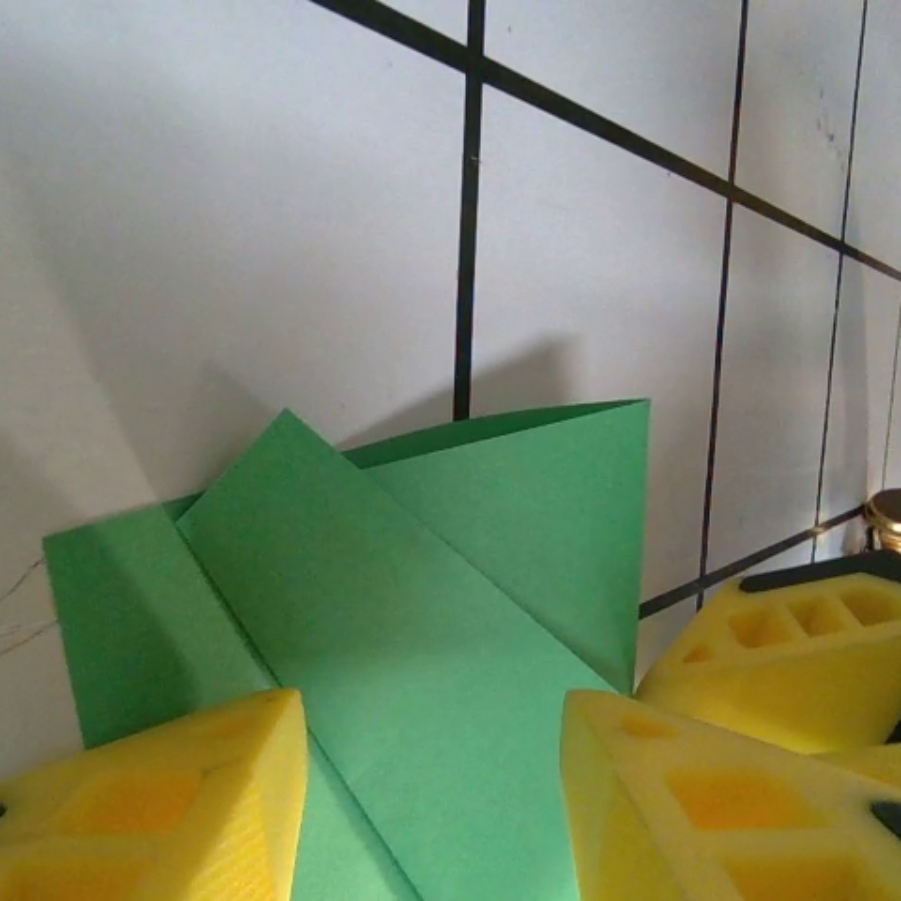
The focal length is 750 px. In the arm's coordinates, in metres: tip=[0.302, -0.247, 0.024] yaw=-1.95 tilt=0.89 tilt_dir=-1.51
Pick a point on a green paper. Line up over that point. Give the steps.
Green paper: at (432, 684)
Going straight down, the gripper lands at: (381, 704)
Offset right in the picture ~ 0.008 m
Offset up in the picture ~ 0.000 m
Picture right, in the arm's axes = (cos(yaw), sin(yaw)) = (cos(-1.95), sin(-1.95)) = (-0.370, -0.929)
Picture up, in the arm's axes = (-sin(yaw), cos(yaw)) = (0.929, -0.370)
Move = offset right * picture right + offset up * picture up = 0.008 * (-0.370, -0.929) + 0.000 * (0.929, -0.370) = (-0.003, -0.007) m
Goal = tip + move = (0.302, -0.247) + (-0.003, -0.007) = (0.299, -0.254) m
Distance to move = sqrt((-0.003)**2 + (-0.007)**2) = 0.008 m
Lined up already (within 0.02 m)? 0.008 < 0.02, so yes
